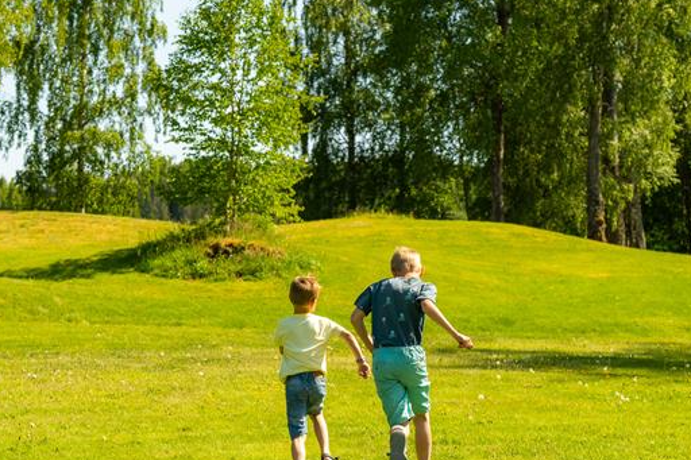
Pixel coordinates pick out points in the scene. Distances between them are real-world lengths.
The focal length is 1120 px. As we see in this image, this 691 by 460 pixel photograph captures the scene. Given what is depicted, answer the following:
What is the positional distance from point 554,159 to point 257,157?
2167cm

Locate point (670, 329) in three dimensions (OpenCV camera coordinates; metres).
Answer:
(9.11, 2.80, 32.12)

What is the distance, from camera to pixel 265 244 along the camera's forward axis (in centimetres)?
3714

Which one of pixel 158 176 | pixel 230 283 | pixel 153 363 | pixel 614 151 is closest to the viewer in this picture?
pixel 153 363

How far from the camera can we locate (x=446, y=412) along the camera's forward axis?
1543 cm

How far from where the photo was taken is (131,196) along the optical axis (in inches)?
2294

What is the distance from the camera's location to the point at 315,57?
41.3 metres

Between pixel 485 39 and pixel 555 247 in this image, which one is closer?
pixel 555 247

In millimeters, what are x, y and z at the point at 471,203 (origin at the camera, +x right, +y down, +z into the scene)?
(7471, -1613, 66851)

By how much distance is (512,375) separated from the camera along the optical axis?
1975 cm

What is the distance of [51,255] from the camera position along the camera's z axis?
125 ft

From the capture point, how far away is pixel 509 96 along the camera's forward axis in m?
52.3

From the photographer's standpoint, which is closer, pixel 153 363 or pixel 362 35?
pixel 153 363

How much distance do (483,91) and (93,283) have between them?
26941 mm

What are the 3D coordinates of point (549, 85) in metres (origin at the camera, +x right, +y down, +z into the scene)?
(8.85, -6.26, 48.81)

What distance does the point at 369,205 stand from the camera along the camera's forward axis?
65030mm

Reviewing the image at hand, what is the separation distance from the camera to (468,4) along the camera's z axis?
175 ft

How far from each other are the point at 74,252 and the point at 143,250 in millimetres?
3072

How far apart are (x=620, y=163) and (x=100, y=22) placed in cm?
2655

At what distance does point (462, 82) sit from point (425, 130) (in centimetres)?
425

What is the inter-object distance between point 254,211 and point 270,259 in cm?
215

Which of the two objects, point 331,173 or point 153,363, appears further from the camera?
point 331,173

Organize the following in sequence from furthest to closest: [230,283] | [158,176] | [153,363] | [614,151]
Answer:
[158,176] → [614,151] → [230,283] → [153,363]
